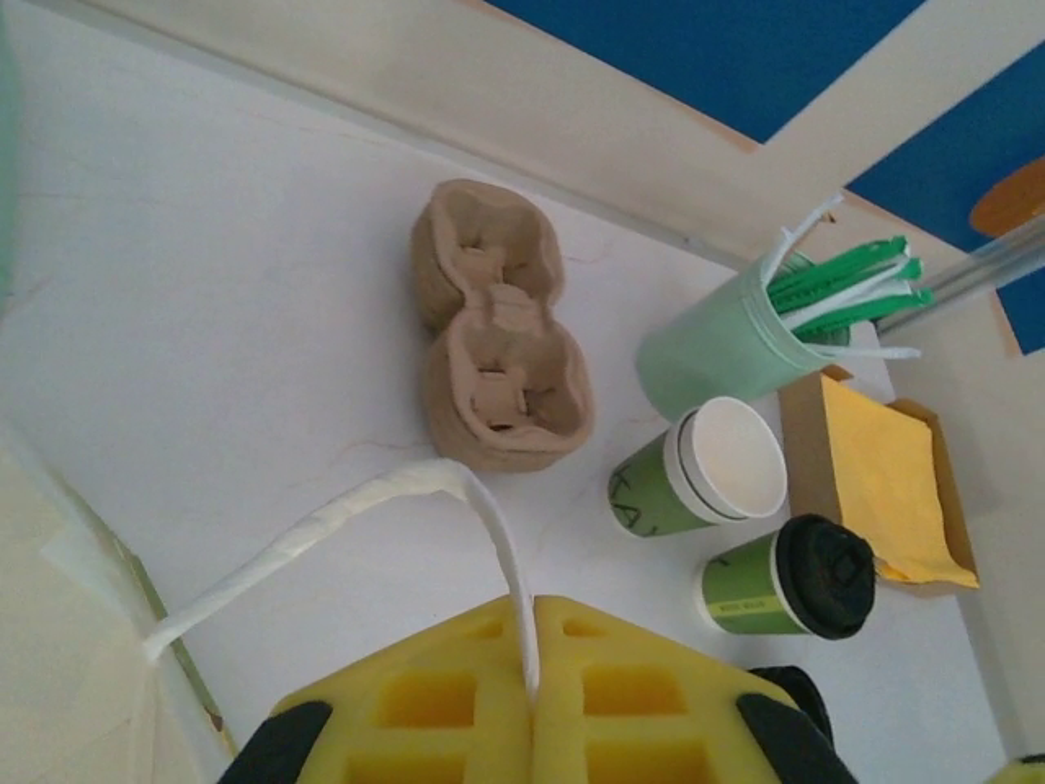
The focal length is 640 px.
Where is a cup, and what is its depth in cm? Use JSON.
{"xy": [800, 579], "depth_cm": 44.5}
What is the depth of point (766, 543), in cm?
47.9
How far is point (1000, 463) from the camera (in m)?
0.776
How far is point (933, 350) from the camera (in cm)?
87.4
